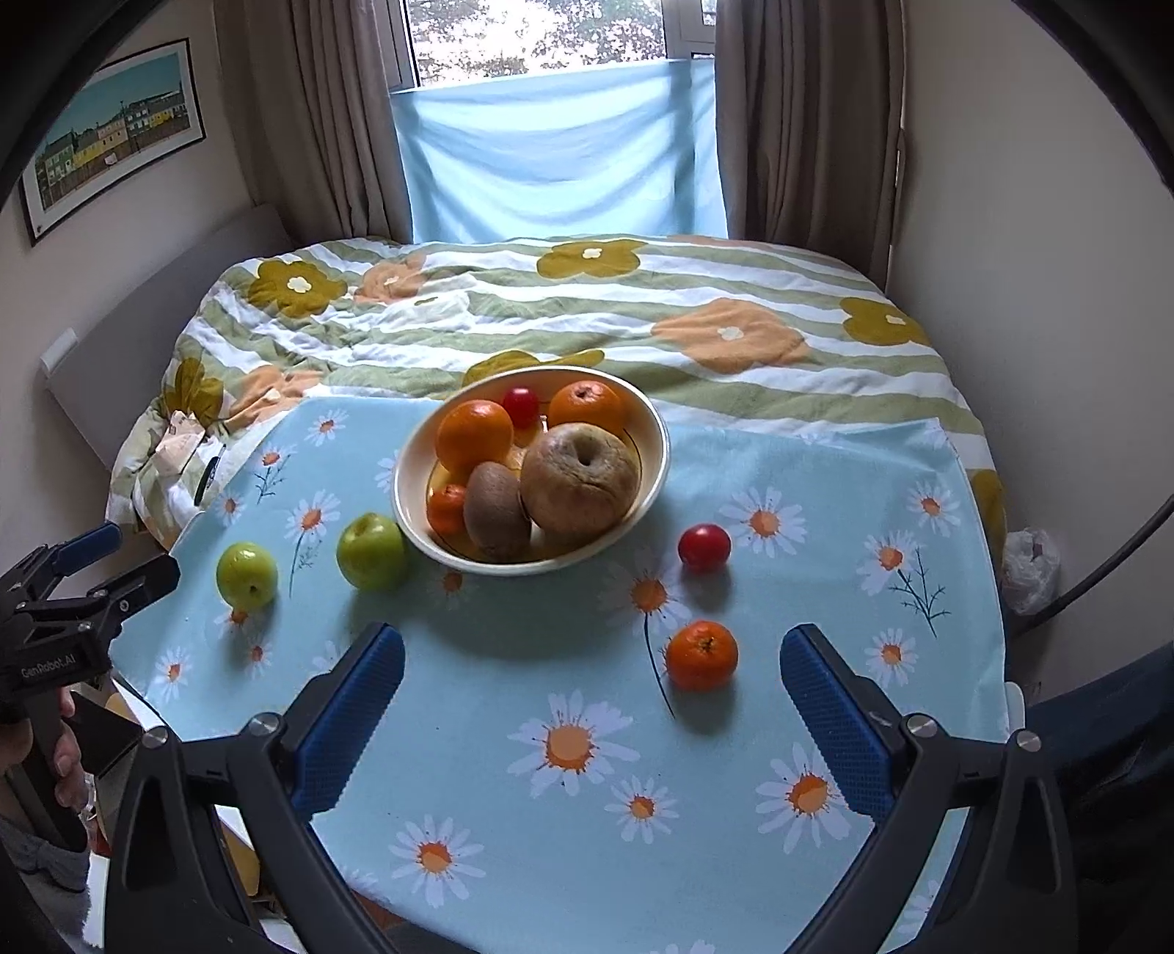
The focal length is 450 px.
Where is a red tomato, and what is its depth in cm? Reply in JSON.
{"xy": [703, 548], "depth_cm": 26.4}
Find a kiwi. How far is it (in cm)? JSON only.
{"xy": [495, 518], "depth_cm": 26.3}
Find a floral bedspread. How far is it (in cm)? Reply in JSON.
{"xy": [748, 336], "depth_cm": 75.0}
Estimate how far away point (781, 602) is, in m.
0.258
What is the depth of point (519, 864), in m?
0.175
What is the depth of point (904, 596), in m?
0.245
